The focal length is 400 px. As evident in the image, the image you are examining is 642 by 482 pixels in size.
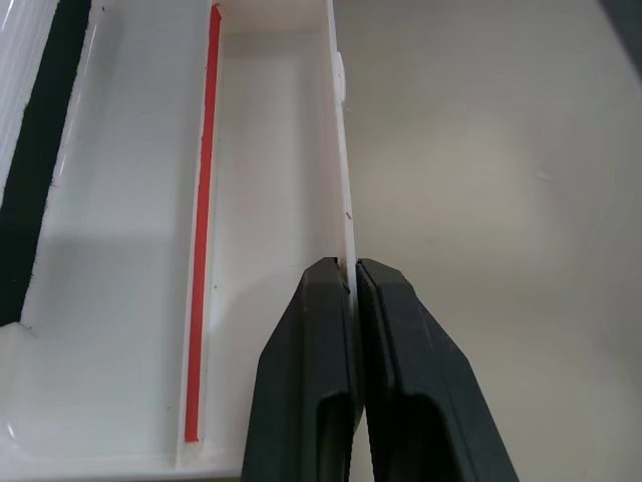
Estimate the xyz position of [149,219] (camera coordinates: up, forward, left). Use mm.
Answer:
(7, 115, 50)

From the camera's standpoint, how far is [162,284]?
10.8 centimetres

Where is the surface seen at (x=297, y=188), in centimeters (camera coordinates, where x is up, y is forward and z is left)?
(1.7, 12.2, 0.7)

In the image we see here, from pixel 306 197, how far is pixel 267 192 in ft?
0.040

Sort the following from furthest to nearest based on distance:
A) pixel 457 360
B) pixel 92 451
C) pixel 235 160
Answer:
pixel 235 160, pixel 92 451, pixel 457 360

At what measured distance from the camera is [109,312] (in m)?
0.105

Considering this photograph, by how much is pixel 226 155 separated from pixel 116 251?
0.043 metres

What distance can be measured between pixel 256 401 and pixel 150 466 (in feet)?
0.161

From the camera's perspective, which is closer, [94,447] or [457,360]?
[457,360]

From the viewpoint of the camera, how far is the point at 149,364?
100mm

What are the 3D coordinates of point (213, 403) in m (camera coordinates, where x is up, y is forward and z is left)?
(-0.039, 0.096, 0.026)

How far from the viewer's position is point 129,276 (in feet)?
0.357

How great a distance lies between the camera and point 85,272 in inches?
4.28

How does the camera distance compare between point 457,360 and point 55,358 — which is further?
point 55,358

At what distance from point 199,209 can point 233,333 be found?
0.039 m

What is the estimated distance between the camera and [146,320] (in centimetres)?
10.4

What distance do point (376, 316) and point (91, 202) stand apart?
0.306 feet

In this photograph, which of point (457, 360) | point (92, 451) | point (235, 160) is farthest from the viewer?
point (235, 160)

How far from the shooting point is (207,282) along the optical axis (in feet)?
0.358

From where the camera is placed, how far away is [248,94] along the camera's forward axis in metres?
0.135

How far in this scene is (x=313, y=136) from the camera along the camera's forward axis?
130 millimetres

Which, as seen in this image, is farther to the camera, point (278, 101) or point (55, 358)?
point (278, 101)
